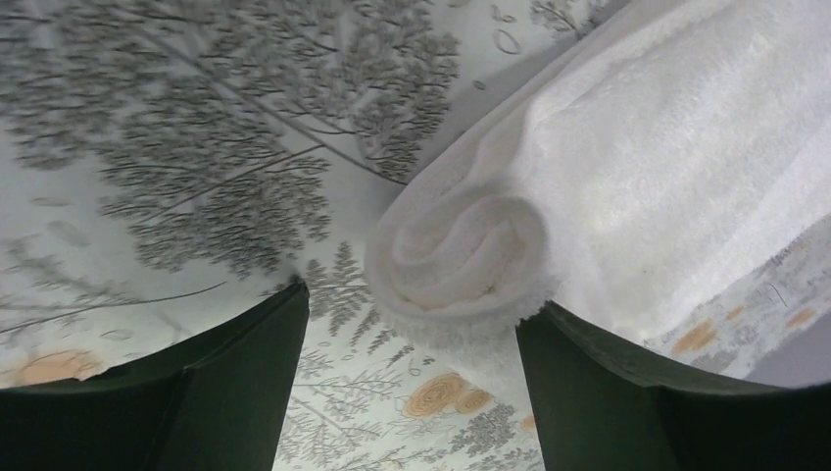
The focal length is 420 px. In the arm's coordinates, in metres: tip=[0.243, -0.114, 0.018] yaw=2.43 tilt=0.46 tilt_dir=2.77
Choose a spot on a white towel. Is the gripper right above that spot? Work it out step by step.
White towel: at (639, 179)
Going straight down, the gripper lands at: (410, 294)
Offset right in the image ≈ 0.095 m
Offset up in the image ≈ 0.024 m
Image right, in the arm's axes = (cos(yaw), sin(yaw)) = (cos(2.43), sin(2.43)) = (-0.757, 0.653)
Image up, in the arm's axes = (-sin(yaw), cos(yaw)) = (-0.653, -0.757)
Move = offset right · image right + offset up · image up = 0.095 · (-0.757, 0.653) + 0.024 · (-0.653, -0.757) = (-0.088, 0.044) m
Target = tip + move = (0.243, -0.114) + (-0.088, 0.044) = (0.155, -0.070) m
Length of the move = √((-0.088)² + 0.044²) = 0.098 m
Lined up (within 0.02 m)? 0.098 ≥ 0.02, so no
